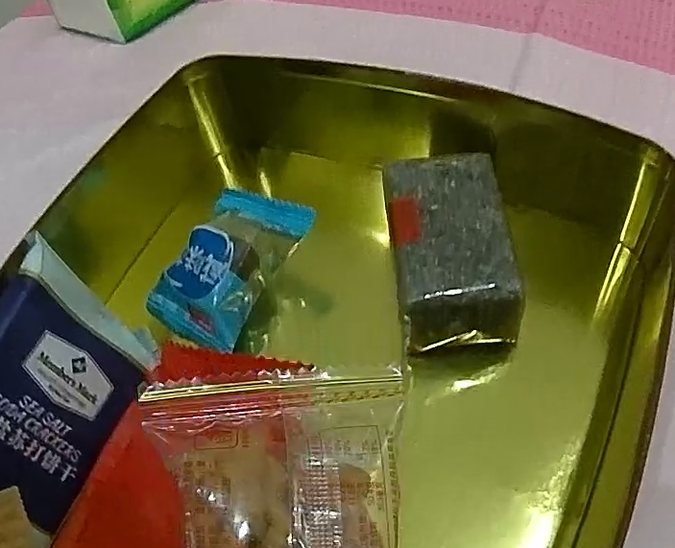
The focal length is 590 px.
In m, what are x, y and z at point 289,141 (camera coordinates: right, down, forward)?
(-0.018, -0.054, 0.237)

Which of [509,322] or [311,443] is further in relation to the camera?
[509,322]

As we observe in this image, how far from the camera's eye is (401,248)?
173mm

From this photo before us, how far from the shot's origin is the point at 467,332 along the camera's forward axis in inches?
6.73

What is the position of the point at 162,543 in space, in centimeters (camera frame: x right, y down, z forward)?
(-4.3, 6.4, 12.8)

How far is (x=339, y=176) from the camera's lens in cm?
23.1

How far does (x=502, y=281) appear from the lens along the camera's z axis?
0.162 metres

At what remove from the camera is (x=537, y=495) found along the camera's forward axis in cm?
14.9

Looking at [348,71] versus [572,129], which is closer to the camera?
[572,129]

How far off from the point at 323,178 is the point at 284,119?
0.091 feet

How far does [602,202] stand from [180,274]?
5.55 inches

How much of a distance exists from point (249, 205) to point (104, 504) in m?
0.107

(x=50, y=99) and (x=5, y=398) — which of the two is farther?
(x=50, y=99)

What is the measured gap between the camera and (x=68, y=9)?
1.165 feet

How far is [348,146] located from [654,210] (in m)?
0.113

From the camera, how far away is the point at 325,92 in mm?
209

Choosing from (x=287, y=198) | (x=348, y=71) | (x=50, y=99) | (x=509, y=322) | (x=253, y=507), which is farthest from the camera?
(x=50, y=99)

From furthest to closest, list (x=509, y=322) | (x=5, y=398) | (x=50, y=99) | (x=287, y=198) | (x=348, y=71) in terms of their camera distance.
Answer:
(x=50, y=99)
(x=287, y=198)
(x=348, y=71)
(x=509, y=322)
(x=5, y=398)

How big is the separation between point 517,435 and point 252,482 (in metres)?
0.087

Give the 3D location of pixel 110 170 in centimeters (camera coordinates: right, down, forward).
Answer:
(-7.6, -3.9, 19.3)

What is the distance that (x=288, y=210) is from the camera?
19.1cm

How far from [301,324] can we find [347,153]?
76 mm

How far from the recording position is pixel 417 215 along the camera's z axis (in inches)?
7.07
